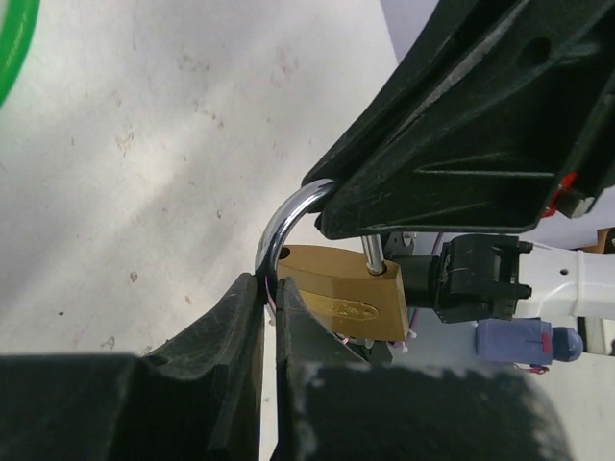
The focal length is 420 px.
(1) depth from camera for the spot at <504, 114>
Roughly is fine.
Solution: ~14 centimetres
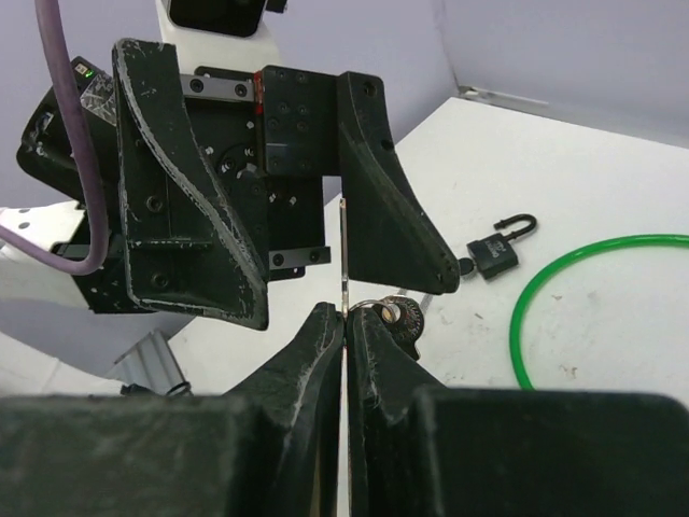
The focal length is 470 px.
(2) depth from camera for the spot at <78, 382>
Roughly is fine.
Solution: ~48 centimetres
